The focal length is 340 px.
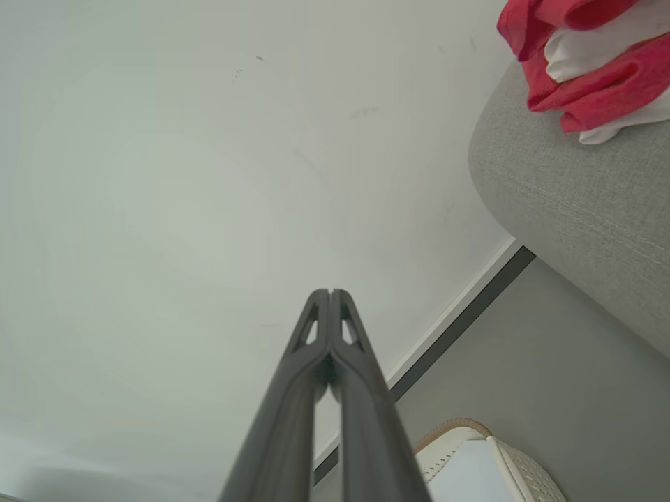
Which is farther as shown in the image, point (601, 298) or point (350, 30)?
point (350, 30)

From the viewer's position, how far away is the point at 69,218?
0.552m

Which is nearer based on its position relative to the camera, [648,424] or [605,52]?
[605,52]

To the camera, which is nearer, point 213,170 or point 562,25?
point 562,25

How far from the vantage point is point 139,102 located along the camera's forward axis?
1.621 feet

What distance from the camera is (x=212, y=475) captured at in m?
0.864

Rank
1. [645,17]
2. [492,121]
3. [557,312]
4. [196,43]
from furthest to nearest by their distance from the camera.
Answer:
[557,312] > [196,43] > [492,121] > [645,17]

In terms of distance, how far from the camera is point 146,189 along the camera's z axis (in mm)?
545

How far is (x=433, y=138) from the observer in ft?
1.817

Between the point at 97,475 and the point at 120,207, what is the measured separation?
30.93 inches

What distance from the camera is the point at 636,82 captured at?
7.25 inches

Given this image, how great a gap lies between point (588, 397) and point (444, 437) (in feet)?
0.698

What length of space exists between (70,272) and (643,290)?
77.1cm

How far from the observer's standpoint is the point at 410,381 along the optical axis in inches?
30.41

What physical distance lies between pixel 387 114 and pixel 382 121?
13mm

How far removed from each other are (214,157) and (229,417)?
23.54 inches

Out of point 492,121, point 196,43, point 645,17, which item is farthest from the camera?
point 196,43

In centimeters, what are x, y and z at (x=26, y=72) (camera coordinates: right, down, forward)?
(-42.6, -24.7, 46.2)

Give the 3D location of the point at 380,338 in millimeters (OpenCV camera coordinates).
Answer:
(94, 188, 715)

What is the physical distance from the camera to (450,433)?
1.538ft

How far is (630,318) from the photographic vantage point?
9.47 inches

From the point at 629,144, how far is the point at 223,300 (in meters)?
0.609

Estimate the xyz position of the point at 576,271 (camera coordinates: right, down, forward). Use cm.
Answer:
(20.3, 1.7, 28.2)
